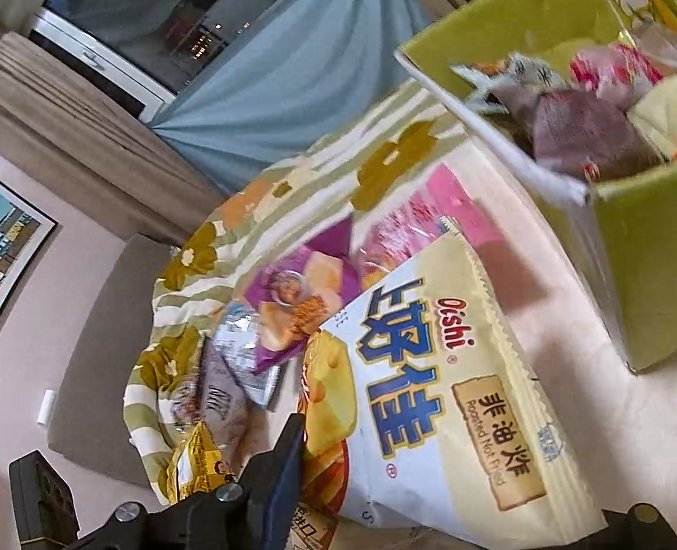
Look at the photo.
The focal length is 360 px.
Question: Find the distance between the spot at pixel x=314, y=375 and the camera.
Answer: It's about 4.5 in away.

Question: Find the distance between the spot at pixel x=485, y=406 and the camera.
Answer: It's about 2.8 in away.

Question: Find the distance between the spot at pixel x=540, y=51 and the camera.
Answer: It's about 10.5 in away.

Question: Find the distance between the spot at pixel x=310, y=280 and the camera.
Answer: It's about 11.3 in away.

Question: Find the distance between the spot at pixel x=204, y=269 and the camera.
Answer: It's about 48.9 in away.

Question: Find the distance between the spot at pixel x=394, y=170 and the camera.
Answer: It's about 30.5 in away.

